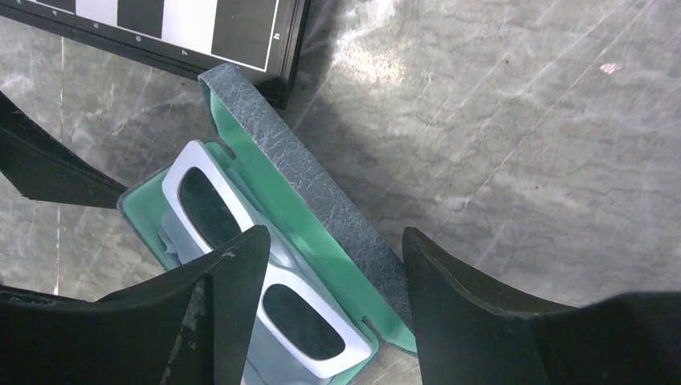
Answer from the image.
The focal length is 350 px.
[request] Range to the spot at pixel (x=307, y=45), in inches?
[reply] The camera is 7.4 inches from the spot at pixel (x=307, y=45).
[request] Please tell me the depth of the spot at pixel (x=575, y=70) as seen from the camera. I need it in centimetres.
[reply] 14.8 centimetres.
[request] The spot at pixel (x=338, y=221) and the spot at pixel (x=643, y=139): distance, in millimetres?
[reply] Around 133 millimetres, point to point.
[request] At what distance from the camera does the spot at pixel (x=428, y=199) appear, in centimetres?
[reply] That's 18.3 centimetres.
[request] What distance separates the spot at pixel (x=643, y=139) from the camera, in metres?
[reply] 0.145 metres or so.
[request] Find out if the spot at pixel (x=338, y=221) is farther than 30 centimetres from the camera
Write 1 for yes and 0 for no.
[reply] 0
